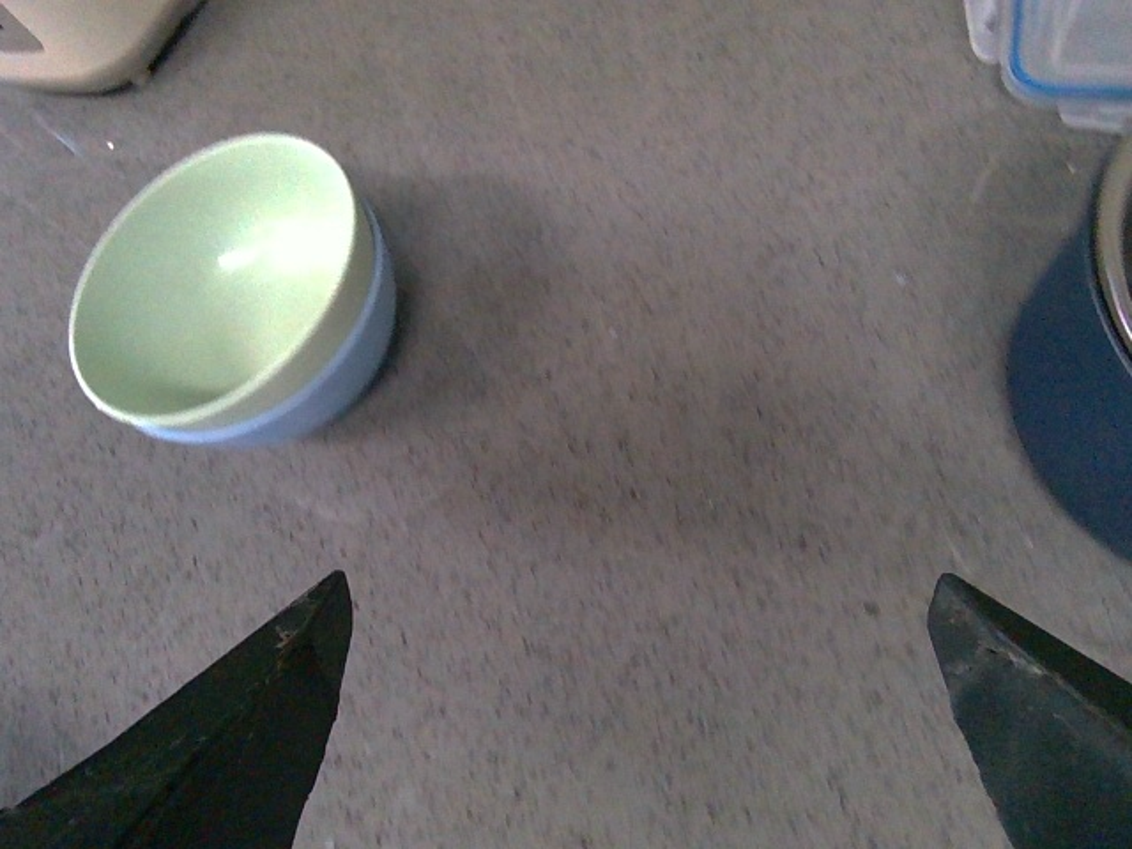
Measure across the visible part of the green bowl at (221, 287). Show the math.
Actual size ≈ 13.1 cm
Edge pixels: (102, 409), (341, 170)
Size in the image = √((341 − 102)² + (409 − 170)²) = 338 px
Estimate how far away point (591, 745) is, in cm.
25.5
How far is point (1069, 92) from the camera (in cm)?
29.8
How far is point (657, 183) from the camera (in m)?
0.338
